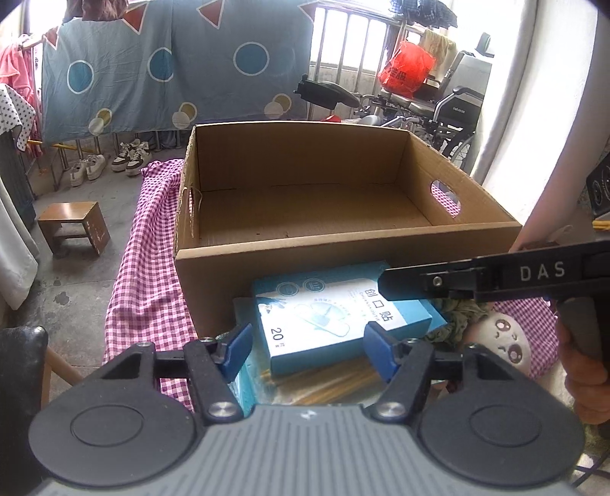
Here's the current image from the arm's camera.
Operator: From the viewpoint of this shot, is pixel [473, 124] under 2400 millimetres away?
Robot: yes
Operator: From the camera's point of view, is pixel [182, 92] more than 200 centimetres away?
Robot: no
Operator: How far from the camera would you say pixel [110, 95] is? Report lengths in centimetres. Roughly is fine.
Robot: About 121 centimetres from the camera.
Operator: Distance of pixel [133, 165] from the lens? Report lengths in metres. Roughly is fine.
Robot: About 1.36 metres from the camera.
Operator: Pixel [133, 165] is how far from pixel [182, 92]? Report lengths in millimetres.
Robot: Around 532 millimetres.
